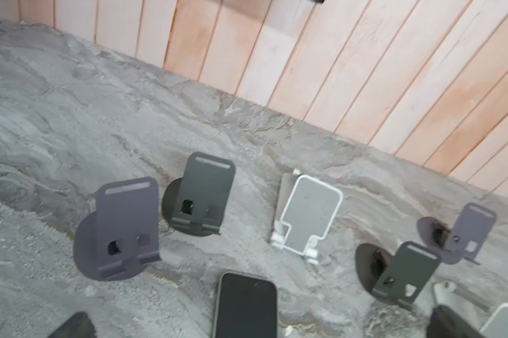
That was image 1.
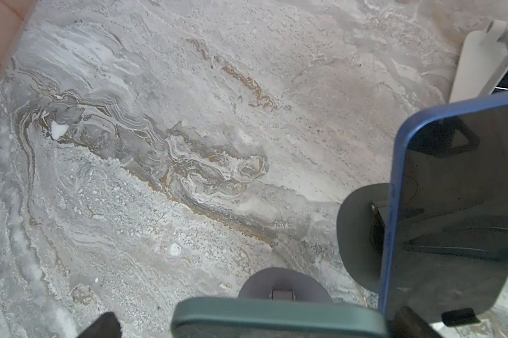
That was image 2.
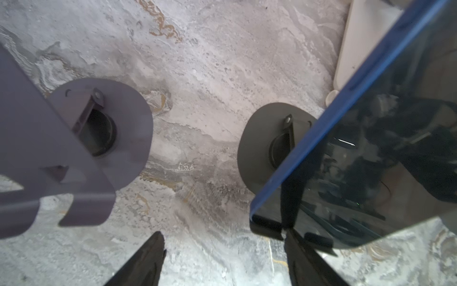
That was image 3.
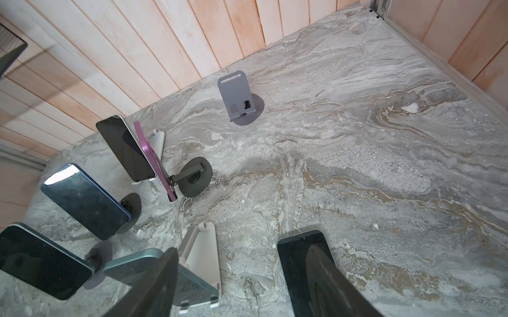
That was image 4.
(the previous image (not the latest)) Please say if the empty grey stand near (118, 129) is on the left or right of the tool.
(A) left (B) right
A
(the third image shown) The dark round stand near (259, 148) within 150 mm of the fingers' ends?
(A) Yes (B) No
A
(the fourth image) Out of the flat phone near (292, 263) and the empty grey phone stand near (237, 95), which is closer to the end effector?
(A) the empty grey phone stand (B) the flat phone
B
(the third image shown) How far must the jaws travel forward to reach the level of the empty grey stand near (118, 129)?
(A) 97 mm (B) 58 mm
B
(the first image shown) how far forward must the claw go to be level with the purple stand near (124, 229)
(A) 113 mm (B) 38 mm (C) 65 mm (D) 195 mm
D
